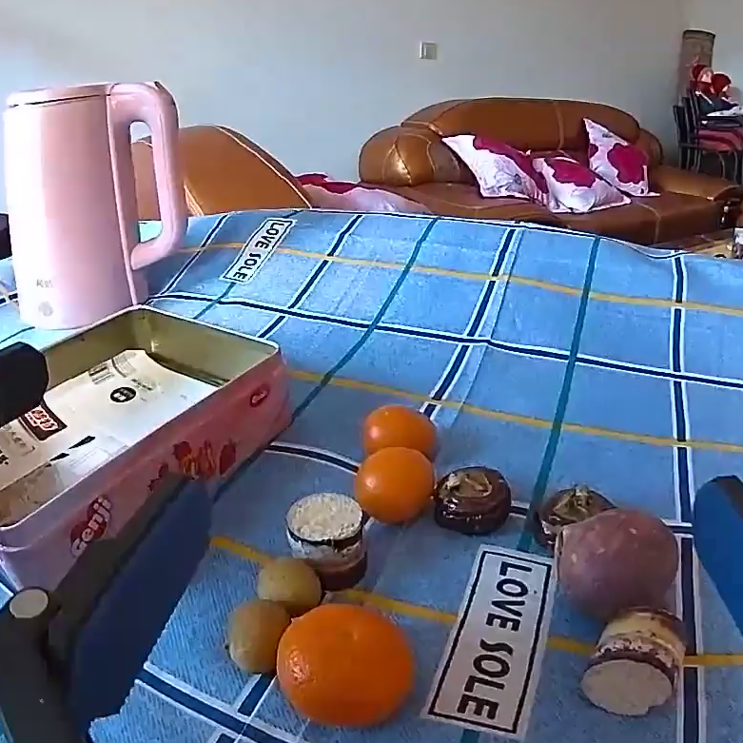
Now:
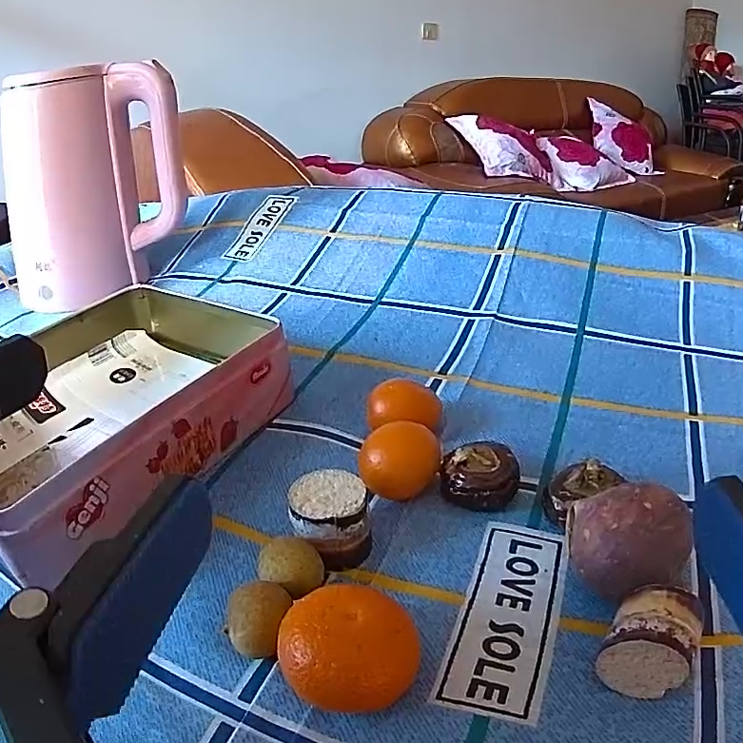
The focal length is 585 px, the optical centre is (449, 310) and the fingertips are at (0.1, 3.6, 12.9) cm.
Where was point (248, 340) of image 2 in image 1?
[248, 364]
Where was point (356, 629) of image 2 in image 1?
[352, 646]
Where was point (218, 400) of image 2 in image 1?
[218, 423]
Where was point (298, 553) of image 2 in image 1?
[296, 573]
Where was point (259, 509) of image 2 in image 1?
[258, 530]
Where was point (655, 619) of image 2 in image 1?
[638, 640]
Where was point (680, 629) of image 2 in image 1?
[663, 649]
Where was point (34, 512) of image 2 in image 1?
[39, 529]
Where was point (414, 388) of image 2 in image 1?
[409, 413]
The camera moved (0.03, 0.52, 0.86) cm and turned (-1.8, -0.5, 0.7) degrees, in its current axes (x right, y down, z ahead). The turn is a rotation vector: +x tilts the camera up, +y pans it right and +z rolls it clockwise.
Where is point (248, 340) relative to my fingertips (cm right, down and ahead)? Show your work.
Same point in image 1: (248, 364)
Lens distortion: small
With the camera's turn undone = (248, 364) rotated by (1.8, 0.5, -0.7) degrees = (255, 348)
Shift in y = 348 - 340 = 8 px, too small to triangulate
Depth ≈ 34.8 cm
Right of the camera ≈ -12.5 cm
Down from the camera ≈ 1.8 cm
Offset = (right, down, depth) - fingertips = (-12.5, 1.8, 34.8) - (0.1, 3.6, 12.9) = (-12.6, -1.8, 21.9) cm
If I closed now, would that point be between the fingertips? no
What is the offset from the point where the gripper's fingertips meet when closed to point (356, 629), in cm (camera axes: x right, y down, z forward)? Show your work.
Same point in image 1: (352, 646)
Lens distortion: too large to triangulate
Depth ≈ 15.8 cm
Right of the camera ≈ -2.8 cm
Down from the camera ≈ 9.7 cm
Offset = (right, down, depth) - fingertips = (-2.8, 9.7, 15.8) - (0.1, 3.6, 12.9) = (-2.9, 6.1, 2.9) cm
If I closed now, would that point be between the fingertips? no
